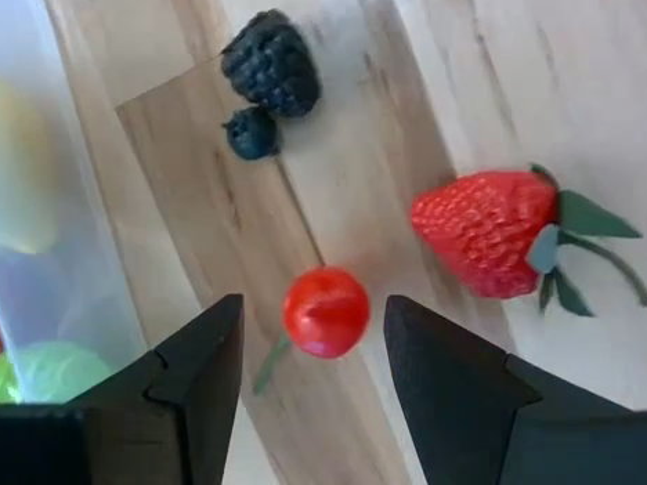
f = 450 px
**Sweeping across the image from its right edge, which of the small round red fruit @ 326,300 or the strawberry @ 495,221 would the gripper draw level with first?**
the strawberry

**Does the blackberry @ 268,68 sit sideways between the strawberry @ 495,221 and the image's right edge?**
no

